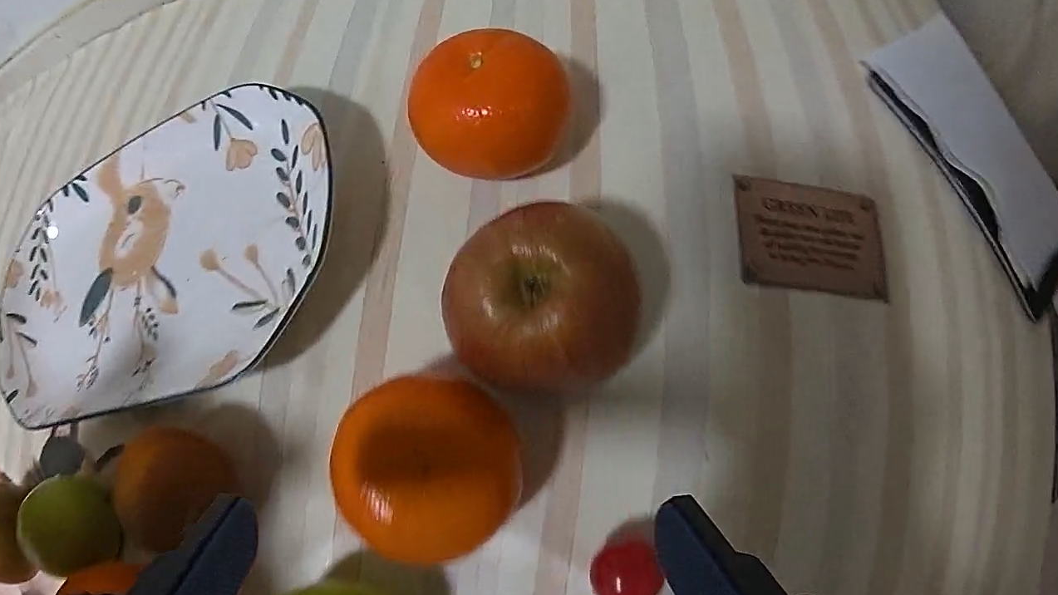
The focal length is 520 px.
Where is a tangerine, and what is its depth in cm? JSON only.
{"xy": [424, 464], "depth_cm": 14.7}
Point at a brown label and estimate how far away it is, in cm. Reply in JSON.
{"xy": [810, 236], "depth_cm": 17.0}
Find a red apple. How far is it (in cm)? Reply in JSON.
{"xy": [542, 296], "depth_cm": 13.4}
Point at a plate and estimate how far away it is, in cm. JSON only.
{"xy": [167, 249], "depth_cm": 23.7}
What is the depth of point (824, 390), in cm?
16.1
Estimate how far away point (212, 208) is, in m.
0.233
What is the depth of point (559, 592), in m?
0.172
